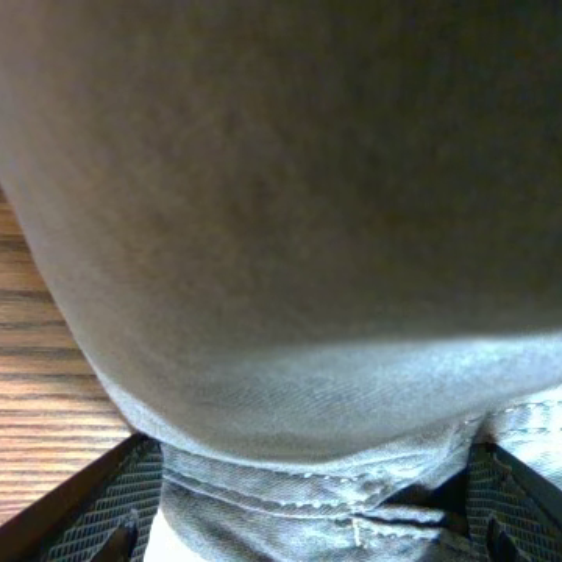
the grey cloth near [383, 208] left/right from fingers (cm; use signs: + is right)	1
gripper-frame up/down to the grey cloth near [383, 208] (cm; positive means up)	5
